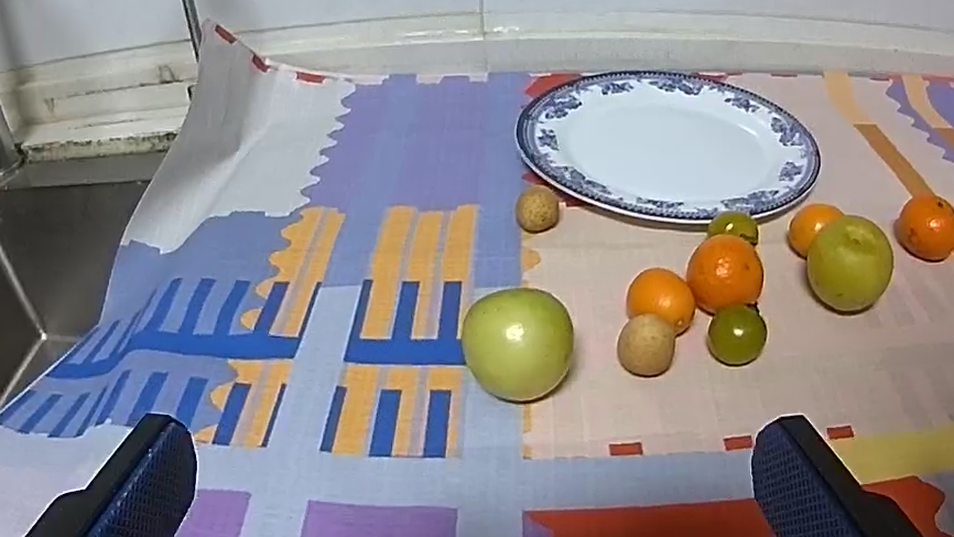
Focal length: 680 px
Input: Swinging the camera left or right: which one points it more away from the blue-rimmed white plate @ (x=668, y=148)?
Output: left
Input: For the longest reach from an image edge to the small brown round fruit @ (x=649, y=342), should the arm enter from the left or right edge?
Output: left
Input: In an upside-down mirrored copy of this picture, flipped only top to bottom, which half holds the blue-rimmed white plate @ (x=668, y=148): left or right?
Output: right
